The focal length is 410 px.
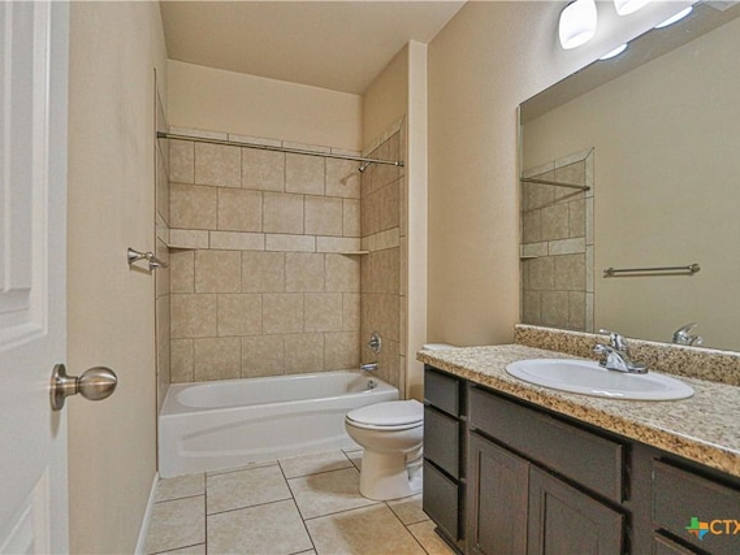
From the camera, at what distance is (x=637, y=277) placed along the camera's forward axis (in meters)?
1.45

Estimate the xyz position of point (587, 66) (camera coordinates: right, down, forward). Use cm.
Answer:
(87, -85, 162)

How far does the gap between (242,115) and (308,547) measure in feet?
9.53

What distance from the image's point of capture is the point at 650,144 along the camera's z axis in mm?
1412

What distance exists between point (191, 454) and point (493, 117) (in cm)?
250

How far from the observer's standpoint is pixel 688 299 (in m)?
1.29

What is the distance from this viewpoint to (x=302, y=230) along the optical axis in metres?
3.35

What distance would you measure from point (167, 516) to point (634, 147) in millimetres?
2516

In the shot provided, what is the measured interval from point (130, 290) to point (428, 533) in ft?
5.16

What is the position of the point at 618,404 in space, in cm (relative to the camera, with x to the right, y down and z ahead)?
(60, 31, 97)

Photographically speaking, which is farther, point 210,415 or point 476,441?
point 210,415

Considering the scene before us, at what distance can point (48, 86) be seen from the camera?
54 cm

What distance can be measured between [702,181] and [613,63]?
59 centimetres

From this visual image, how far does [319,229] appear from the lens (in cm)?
340

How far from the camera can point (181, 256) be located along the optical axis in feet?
9.97

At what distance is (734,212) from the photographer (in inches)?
46.3

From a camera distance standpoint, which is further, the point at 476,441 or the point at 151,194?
the point at 151,194

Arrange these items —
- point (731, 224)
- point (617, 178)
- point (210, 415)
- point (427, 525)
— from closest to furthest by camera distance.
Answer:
point (731, 224), point (617, 178), point (427, 525), point (210, 415)

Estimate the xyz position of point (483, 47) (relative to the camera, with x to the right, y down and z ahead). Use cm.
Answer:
(61, -125, 220)

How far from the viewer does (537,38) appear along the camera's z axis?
186cm

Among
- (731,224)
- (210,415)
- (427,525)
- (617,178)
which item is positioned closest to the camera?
(731,224)

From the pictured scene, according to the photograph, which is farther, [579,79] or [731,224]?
[579,79]

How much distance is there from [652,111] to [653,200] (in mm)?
313
